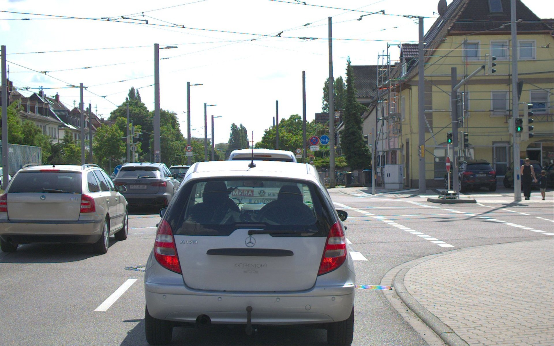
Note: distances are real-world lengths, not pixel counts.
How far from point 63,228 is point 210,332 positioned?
7631mm

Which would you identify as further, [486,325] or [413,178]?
[413,178]

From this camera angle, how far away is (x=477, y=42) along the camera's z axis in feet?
186

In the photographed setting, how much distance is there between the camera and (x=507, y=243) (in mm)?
19723

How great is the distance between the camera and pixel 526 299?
1122 cm

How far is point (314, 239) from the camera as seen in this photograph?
25.1 ft

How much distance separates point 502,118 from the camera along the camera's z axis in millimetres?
56891

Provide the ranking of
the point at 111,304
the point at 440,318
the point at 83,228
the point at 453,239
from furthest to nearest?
the point at 453,239 > the point at 83,228 > the point at 111,304 > the point at 440,318

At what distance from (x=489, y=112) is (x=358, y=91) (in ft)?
72.3

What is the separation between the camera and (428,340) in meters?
8.90

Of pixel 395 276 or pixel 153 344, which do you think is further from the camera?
pixel 395 276

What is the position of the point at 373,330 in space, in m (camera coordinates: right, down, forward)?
(0.94, 1.52, 9.37)

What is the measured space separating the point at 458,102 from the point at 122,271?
1773 inches

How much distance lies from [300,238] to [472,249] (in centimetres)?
1151

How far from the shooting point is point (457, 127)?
56846mm

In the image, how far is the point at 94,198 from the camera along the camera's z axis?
1524cm

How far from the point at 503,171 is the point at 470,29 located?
393 inches

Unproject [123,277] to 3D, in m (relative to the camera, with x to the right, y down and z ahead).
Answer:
(-2.04, 1.45, 13.32)

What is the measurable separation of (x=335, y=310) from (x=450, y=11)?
6012cm

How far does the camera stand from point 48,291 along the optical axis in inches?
467

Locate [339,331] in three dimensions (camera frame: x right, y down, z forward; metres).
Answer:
(0.49, 1.24, 7.62)

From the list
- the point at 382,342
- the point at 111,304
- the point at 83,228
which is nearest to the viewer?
the point at 382,342

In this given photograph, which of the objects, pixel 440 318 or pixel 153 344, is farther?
pixel 440 318
